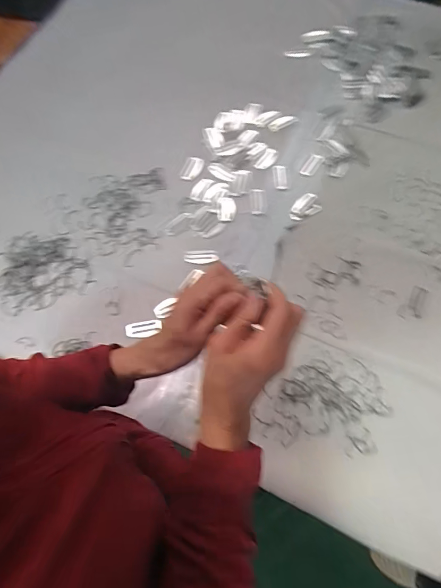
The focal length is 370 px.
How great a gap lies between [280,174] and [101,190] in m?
0.379

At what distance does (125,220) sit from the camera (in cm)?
75.3

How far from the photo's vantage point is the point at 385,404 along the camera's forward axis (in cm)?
61.2

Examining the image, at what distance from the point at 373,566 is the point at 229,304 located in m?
1.237

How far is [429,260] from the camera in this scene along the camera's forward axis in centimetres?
70.7

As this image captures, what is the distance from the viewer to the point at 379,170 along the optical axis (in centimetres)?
77.3

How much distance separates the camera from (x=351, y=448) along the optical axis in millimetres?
592

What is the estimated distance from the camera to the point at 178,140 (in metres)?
1.059

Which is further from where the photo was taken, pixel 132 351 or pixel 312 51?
pixel 312 51

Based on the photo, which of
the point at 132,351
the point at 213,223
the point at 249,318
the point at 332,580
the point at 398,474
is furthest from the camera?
the point at 332,580

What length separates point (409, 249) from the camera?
2.355 ft

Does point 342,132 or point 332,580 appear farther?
point 332,580

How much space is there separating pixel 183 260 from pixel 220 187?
18.2 cm

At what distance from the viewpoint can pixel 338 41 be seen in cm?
86.8

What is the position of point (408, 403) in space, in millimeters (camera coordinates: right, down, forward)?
(308, 180, 605)

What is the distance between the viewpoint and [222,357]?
306 mm

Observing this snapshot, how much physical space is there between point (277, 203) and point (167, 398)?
43.7cm

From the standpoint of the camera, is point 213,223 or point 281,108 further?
point 281,108

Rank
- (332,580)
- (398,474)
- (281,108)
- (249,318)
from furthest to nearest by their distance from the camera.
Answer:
(332,580) → (281,108) → (398,474) → (249,318)

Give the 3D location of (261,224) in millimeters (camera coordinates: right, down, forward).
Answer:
(82, -139, 742)

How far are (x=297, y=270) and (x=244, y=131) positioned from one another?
1.144 feet

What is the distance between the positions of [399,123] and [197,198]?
0.476 meters

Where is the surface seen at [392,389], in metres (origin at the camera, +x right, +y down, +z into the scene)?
(0.288, 0.160, 0.619)
